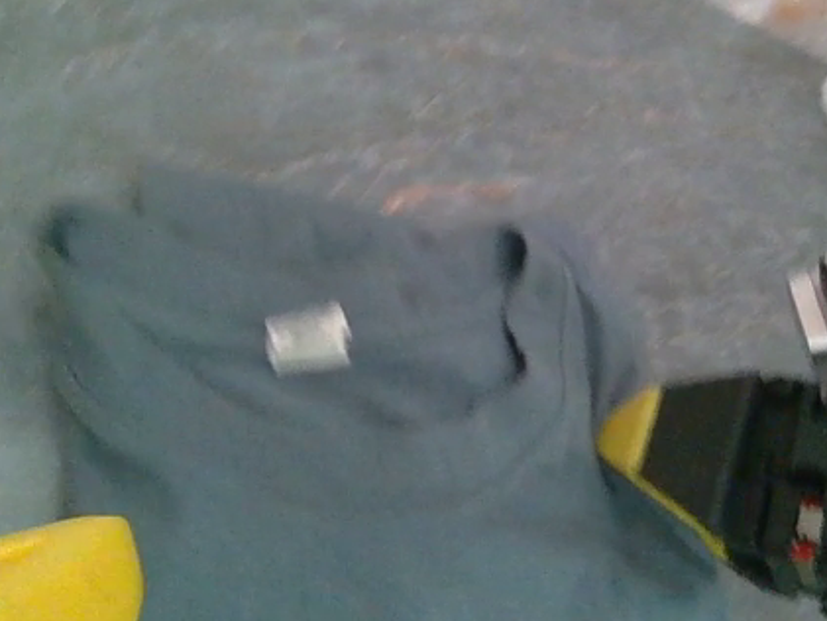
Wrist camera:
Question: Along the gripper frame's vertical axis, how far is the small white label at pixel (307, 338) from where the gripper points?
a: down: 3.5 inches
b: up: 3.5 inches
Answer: a: down: 3.5 inches

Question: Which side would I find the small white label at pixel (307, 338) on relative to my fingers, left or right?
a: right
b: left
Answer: b: left

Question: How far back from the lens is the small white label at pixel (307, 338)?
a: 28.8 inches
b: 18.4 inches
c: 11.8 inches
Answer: c: 11.8 inches

